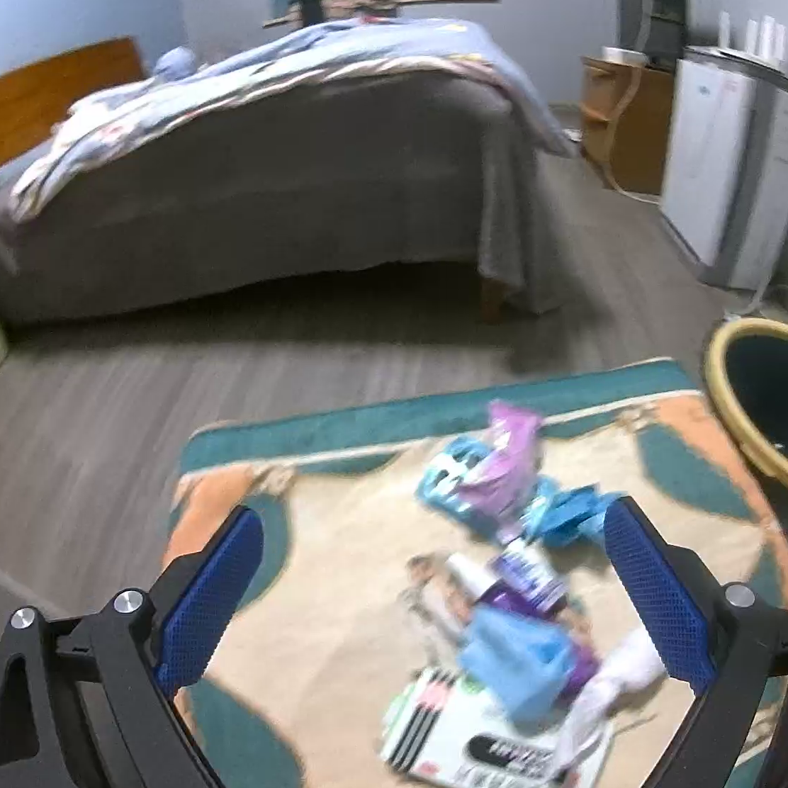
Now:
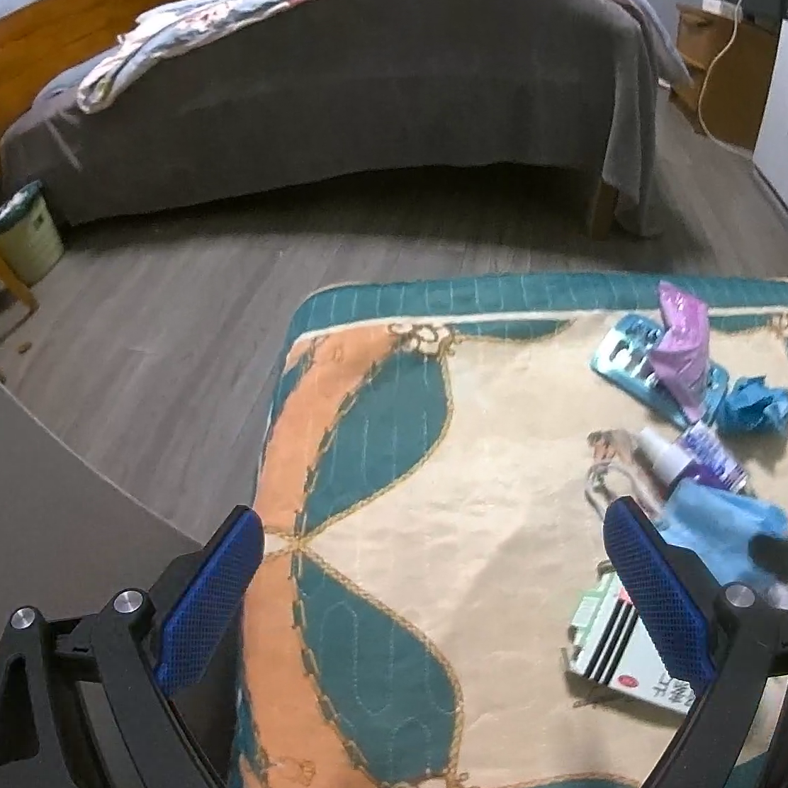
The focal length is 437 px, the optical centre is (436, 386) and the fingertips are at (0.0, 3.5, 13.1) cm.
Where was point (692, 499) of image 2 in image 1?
[487, 621]
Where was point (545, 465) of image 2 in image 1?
[370, 588]
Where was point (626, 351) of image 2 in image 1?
[447, 479]
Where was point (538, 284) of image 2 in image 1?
[378, 416]
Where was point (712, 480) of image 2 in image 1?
[517, 599]
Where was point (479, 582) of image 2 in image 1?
[315, 683]
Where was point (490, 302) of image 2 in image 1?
[335, 438]
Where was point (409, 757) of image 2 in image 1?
out of view
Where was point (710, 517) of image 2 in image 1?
[498, 640]
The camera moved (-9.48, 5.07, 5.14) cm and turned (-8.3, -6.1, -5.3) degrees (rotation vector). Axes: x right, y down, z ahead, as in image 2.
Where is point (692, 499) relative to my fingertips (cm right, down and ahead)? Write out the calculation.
Match in image 1: (487, 621)
Lens distortion: too large to triangulate
Depth: about 20.2 cm
Right of the camera: about 13.9 cm
Down from the camera: about 6.1 cm
From the fingertips = (right, down, depth) - fingertips = (13.9, 6.1, 20.2) - (0.0, 3.5, 13.1) = (13.9, 2.6, 7.1) cm
Between the fingers? no
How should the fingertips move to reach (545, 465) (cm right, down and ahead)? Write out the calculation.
Match in image 1: (370, 588)
Lens distortion: too large to triangulate
Depth: about 26.0 cm
Right of the camera: about 6.7 cm
Down from the camera: about 4.8 cm
From the fingertips = (right, down, depth) - fingertips = (6.7, 4.8, 26.0) - (0.0, 3.5, 13.1) = (6.7, 1.3, 12.9) cm
Between the fingers? no
